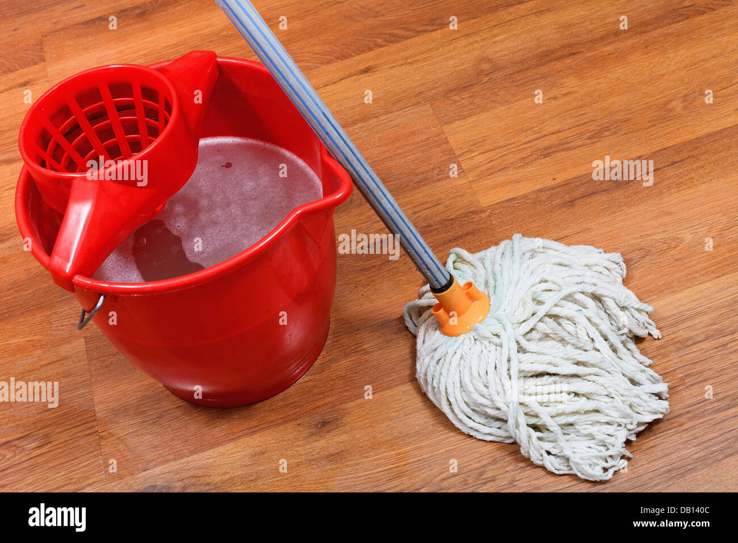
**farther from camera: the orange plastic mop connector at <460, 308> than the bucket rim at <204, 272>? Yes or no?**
yes

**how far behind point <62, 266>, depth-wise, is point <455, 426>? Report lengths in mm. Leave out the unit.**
211

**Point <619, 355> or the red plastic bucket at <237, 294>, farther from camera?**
point <619, 355>

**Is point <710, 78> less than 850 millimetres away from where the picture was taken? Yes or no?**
no

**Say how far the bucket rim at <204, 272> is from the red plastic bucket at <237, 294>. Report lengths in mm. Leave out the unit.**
52

